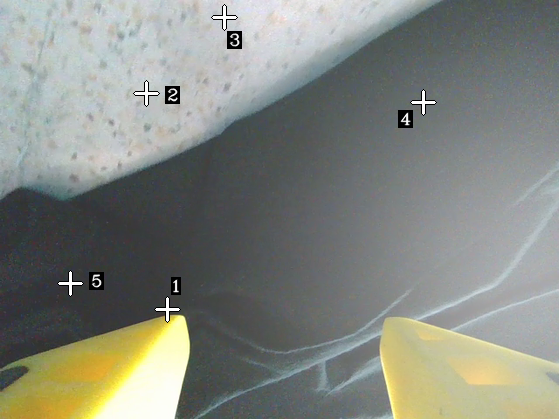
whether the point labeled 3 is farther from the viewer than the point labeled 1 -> No
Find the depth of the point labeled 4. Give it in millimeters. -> 132 mm
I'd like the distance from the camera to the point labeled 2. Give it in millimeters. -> 126 mm
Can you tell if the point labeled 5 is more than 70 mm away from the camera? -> Yes
